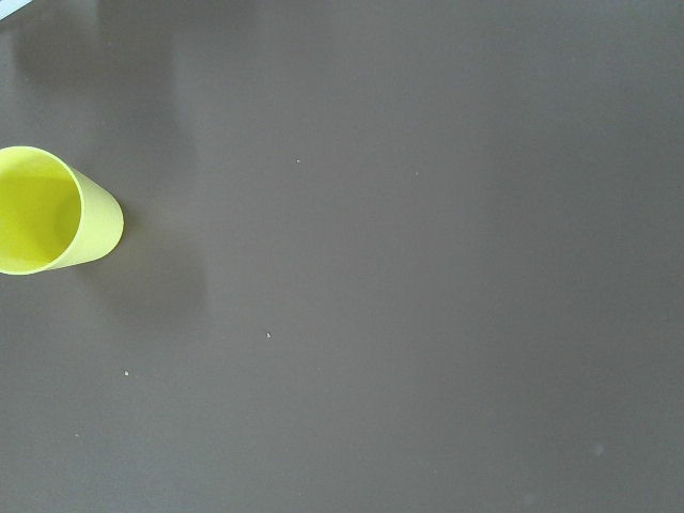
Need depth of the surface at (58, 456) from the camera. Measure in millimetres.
368 mm
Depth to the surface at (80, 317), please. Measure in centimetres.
37.1 cm
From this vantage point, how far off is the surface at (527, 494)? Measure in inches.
14.7 in
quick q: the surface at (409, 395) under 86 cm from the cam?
yes
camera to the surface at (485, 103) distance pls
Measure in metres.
0.381 m
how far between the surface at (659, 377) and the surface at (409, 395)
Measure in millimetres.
192 mm
